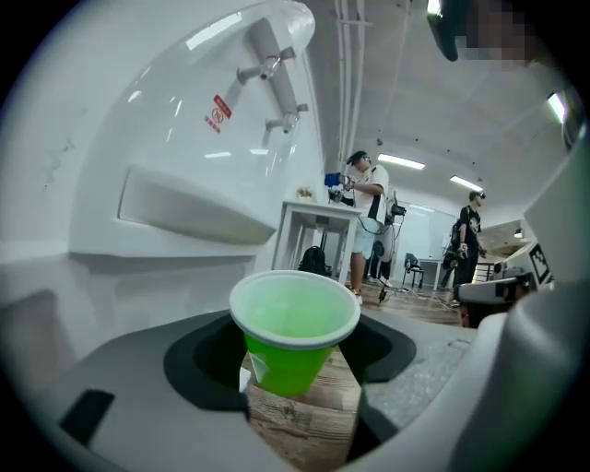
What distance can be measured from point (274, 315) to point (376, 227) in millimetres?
1359

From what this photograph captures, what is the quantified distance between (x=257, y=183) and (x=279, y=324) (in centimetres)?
22.9

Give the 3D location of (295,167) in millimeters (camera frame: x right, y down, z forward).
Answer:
(23, -658, 1224)

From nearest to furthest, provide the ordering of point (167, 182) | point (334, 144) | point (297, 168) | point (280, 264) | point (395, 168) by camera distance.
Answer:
point (167, 182) → point (280, 264) → point (297, 168) → point (334, 144) → point (395, 168)

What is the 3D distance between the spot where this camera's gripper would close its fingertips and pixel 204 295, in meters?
0.16

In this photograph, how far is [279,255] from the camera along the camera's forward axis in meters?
1.10

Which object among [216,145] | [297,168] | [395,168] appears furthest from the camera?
[395,168]

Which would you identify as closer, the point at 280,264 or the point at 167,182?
the point at 167,182

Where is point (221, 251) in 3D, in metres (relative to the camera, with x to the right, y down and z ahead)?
(-0.080, 0.016, 0.146)

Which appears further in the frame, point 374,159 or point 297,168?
point 374,159

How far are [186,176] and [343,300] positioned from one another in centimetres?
17.4

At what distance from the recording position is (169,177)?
2.78 inches

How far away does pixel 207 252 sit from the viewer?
126mm

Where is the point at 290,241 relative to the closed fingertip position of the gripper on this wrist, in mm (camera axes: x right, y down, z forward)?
(-32, -12, 1422)

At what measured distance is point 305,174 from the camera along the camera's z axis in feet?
5.37

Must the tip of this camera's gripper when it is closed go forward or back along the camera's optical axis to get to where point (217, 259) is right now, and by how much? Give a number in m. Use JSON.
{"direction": "forward", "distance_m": 0.083}

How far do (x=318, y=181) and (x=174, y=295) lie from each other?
114.90 inches

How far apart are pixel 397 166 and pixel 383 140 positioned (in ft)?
3.56

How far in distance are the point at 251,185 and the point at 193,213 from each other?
0.498ft

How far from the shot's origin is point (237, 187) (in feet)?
0.64

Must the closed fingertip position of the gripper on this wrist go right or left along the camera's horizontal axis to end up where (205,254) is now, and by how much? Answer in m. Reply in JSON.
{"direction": "left", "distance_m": 0.094}

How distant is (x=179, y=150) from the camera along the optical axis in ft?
0.32

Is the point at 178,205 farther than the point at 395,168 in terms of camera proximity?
No

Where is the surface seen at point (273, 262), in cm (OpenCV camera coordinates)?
(-15.9, 20.2, 110.8)

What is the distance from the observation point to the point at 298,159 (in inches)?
49.54

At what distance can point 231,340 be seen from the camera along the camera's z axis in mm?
65

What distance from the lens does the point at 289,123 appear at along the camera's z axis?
222 millimetres
